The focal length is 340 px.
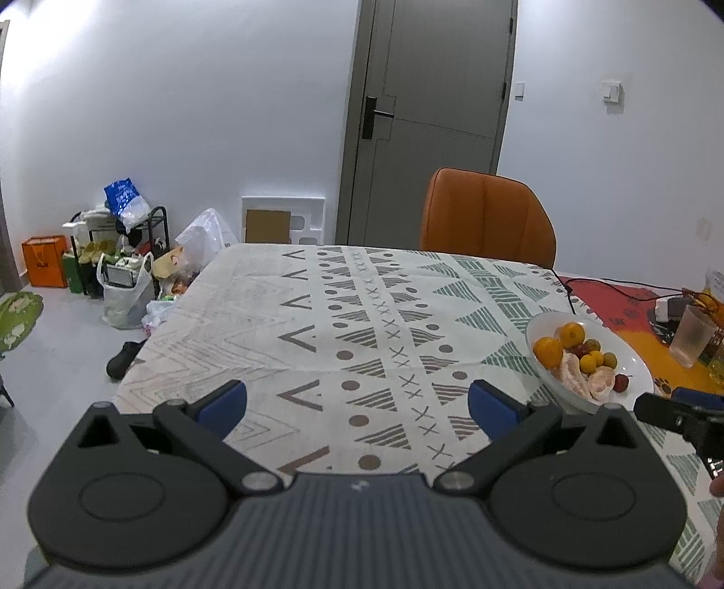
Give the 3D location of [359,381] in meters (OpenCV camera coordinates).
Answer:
(0.001, 0.081, 0.340)

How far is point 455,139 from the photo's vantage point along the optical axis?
1.650 m

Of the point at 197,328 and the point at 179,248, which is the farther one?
the point at 179,248

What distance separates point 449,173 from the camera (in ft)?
2.852

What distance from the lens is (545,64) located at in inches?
45.05

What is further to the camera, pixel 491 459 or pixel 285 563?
pixel 491 459

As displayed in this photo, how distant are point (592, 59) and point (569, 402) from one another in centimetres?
140.9

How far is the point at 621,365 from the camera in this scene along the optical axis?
1.195 feet

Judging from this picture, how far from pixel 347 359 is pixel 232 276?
0.253 meters

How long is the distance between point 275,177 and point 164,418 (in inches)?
69.73

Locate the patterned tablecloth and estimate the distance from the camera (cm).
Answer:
[362,326], 40.7 cm

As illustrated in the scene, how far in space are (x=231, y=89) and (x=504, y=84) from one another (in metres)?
1.494

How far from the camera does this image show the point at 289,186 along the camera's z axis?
5.564 feet

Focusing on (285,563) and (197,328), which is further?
(197,328)

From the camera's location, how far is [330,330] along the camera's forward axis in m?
0.396

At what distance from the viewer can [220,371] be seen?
0.320 metres

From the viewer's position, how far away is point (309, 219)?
1.777m

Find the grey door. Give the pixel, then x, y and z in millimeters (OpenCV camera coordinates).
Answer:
(434, 123), at (406, -964, 1596)

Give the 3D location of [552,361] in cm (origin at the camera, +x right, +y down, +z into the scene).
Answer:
(23.4, 7.1, 35.3)
